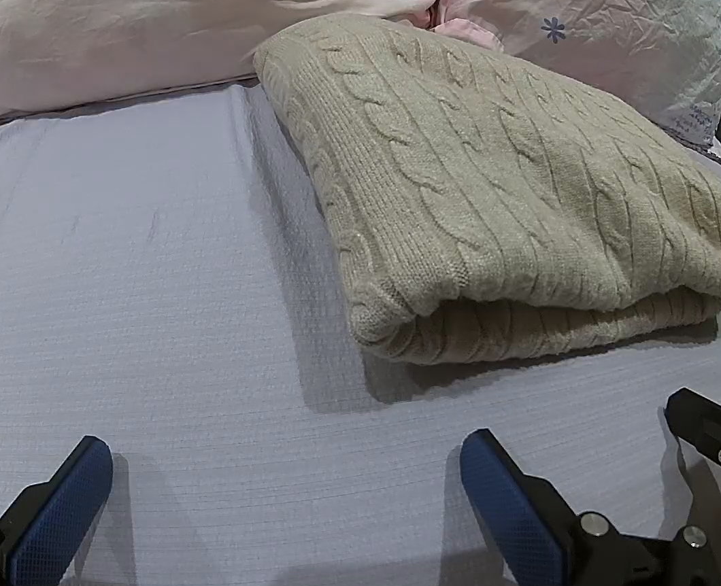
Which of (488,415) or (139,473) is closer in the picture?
(139,473)

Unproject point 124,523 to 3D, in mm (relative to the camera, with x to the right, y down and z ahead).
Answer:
(-74, 75, 103)

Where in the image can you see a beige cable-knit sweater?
(513, 182)

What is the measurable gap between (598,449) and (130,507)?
18.6 cm

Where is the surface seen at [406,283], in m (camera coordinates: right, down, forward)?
(0.013, -0.003, 0.113)

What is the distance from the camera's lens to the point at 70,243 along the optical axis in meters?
0.178

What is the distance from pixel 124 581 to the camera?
0.299ft

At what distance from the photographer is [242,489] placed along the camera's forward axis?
4.74 inches

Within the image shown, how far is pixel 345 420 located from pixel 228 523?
55 mm

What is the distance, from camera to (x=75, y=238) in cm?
18.1

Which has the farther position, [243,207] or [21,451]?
[243,207]

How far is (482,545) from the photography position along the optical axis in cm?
12.0

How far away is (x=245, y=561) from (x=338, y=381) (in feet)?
0.240

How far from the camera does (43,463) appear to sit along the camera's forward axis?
108 mm

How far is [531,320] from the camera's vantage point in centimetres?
15.7

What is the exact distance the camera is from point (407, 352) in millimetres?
132

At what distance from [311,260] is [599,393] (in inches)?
5.90

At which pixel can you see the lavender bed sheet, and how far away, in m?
[50, 318], 0.147 m

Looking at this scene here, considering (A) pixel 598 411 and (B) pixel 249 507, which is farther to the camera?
(A) pixel 598 411
